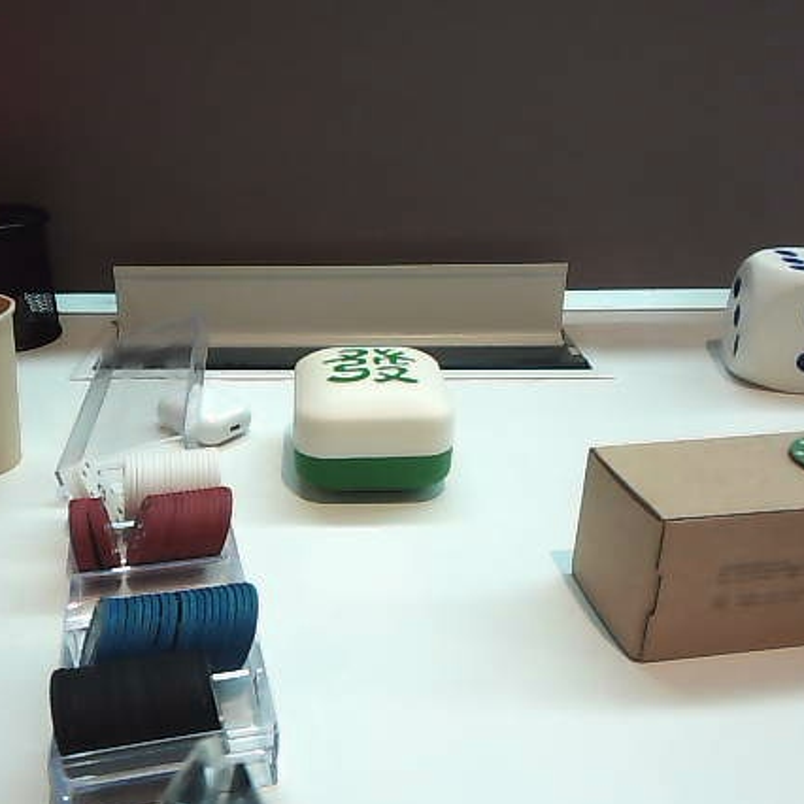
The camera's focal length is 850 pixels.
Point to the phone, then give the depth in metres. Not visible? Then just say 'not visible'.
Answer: not visible
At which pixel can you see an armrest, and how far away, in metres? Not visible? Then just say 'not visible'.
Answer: not visible
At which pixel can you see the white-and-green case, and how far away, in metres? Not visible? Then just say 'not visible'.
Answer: [370, 419], 0.44 meters
